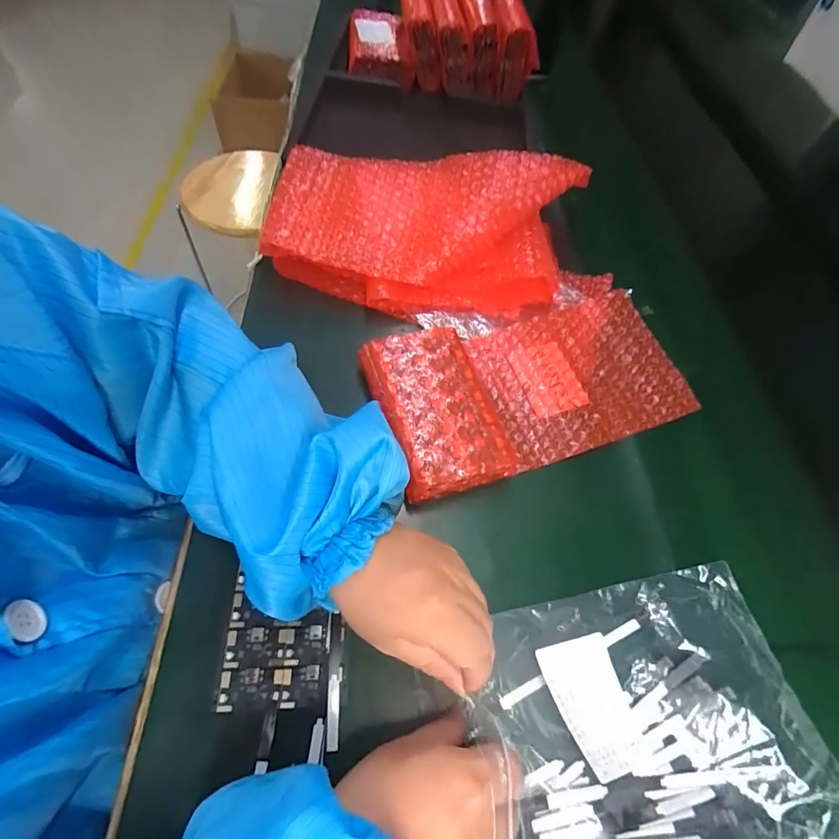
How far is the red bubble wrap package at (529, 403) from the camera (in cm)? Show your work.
Edge pixels: (390, 427), (654, 336)
Physical size ≈ 24.8 cm
Apparent size = √((654 − 390)² + (427 − 336)²) = 279 px
Focal length ≈ 440 px
Distance = focal length × physical size / apparent size = 440 × 24.8 / 279 = 39.1 cm
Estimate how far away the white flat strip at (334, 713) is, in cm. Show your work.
Edge pixels: (334, 673), (331, 752)
Physical size ≈ 4.7 cm
Apparent size = √((334 − 331)² + (752 − 673)²) = 79 px
Distance = focal length × physical size / apparent size = 440 × 4.7 / 79 = 26.2 cm
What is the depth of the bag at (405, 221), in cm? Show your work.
Edge pixels: (260, 240), (552, 246)
Physical size ≈ 28.9 cm
Apparent size = √((552 − 260)² + (246 − 240)²) = 292 px
Distance = focal length × physical size / apparent size = 440 × 28.9 / 292 = 43.5 cm
